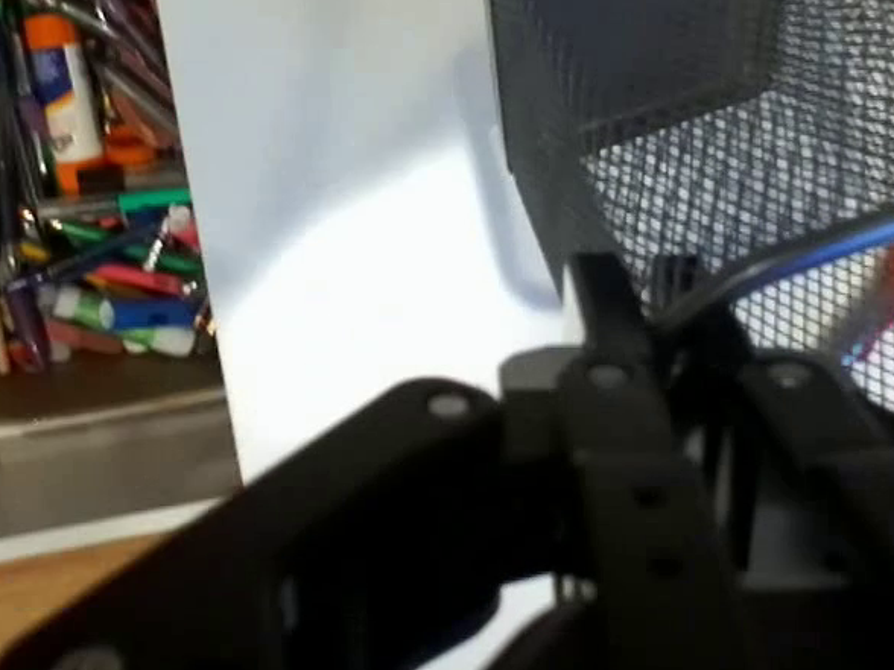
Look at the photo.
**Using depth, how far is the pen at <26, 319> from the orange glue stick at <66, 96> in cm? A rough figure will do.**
13 centimetres

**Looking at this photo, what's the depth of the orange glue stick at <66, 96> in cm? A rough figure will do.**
62 centimetres

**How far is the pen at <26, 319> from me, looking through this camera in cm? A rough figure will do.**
63 centimetres

